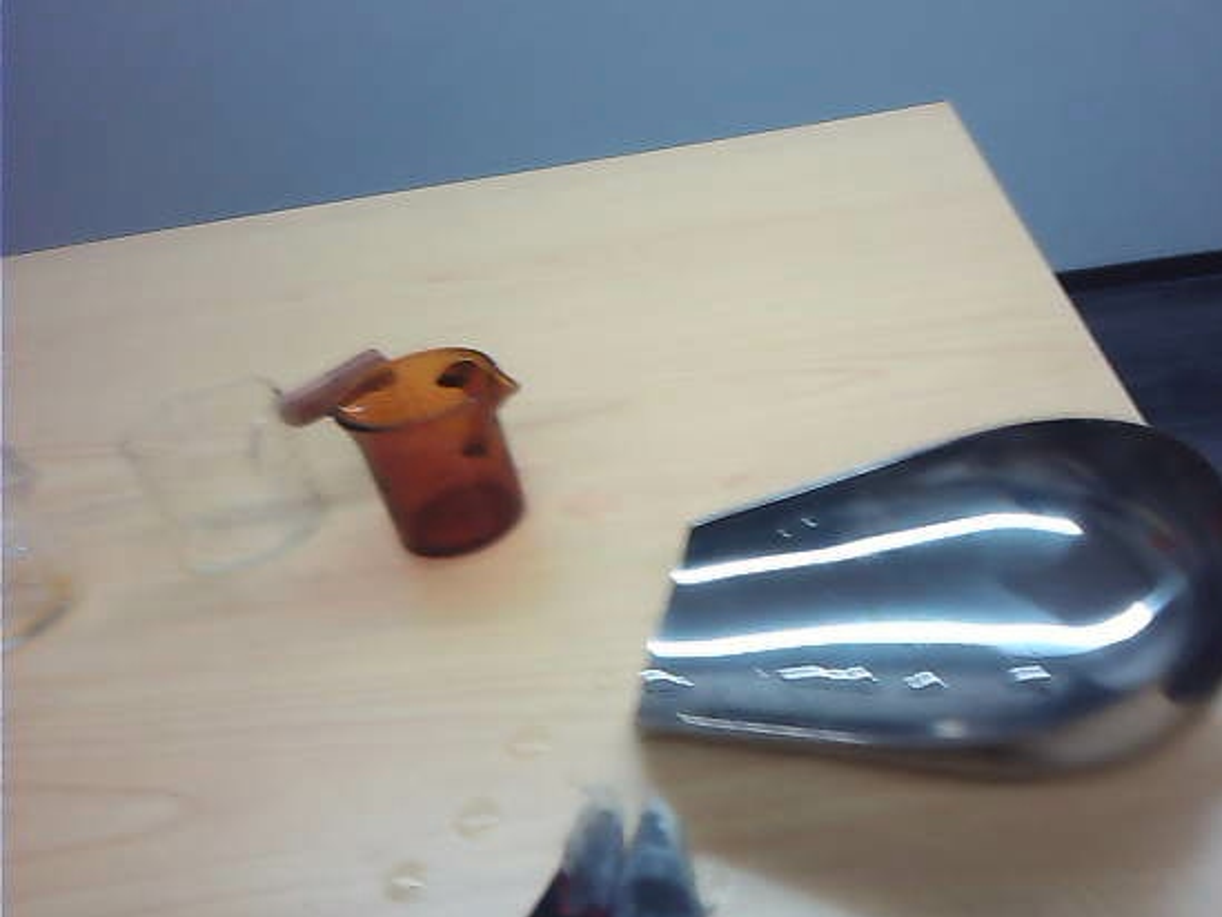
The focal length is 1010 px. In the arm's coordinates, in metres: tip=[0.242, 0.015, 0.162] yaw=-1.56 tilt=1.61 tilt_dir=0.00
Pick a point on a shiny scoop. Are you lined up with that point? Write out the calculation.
Shiny scoop: at (958, 586)
Spot straight below the gripper: below the picture
Gap right in the picture ≈ 0.054 m
Gap up in the picture ≈ 0.169 m
Picture right, in the arm's axes = (cos(yaw), sin(yaw)) = (cos(-1.56), sin(-1.56)) = (0.011, -1.000)
Picture up, in the arm's axes = (-sin(yaw), cos(yaw)) = (1.000, 0.011)
Move = gap right · picture right + gap up · picture up = 0.054 · (0.011, -1.000) + 0.169 · (1.000, 0.011) = (0.170, -0.052) m
Goal = tip + move = (0.242, 0.015) + (0.170, -0.052) = (0.412, -0.037) m
Distance to move = √(0.170² + (-0.052)²) = 0.178 m
Lined up (within 0.02 m)? 0.178 ≥ 0.02, so no
